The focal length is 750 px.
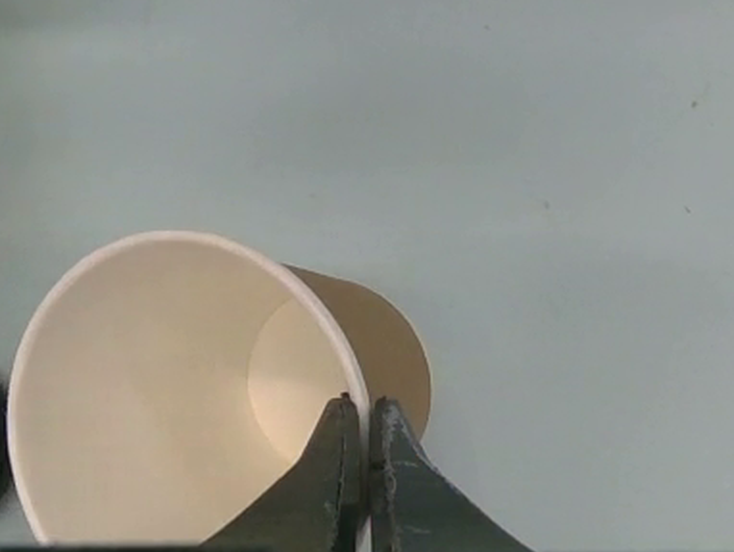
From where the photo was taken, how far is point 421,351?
0.308 m

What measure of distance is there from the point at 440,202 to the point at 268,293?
0.420ft

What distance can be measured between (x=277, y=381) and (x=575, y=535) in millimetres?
138

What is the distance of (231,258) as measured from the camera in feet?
0.529

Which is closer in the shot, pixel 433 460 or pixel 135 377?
pixel 135 377

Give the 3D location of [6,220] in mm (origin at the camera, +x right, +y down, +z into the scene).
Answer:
(-189, -29, 398)

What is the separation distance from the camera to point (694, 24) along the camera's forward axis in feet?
0.937

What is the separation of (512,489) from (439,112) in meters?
0.156

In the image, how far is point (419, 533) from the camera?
8.0 cm

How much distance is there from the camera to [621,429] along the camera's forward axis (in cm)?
27.5

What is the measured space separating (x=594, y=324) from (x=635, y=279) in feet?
0.073

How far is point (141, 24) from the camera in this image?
0.380 m

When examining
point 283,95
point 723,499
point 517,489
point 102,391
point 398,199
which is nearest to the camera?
point 102,391

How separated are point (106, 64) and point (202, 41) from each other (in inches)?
2.22

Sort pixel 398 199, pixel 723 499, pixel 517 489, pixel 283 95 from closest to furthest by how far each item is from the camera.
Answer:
pixel 723 499 → pixel 517 489 → pixel 398 199 → pixel 283 95

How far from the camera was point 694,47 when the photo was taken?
0.933 feet

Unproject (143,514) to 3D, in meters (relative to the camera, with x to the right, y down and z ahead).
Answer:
(-0.054, 0.058, 0.179)

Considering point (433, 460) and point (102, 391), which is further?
point (433, 460)

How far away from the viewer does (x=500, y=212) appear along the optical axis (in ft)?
0.994

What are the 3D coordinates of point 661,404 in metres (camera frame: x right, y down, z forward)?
(0.109, 0.047, 0.272)

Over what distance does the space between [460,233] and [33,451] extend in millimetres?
191

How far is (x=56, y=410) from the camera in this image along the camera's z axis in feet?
0.555

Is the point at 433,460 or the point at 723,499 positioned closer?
the point at 723,499
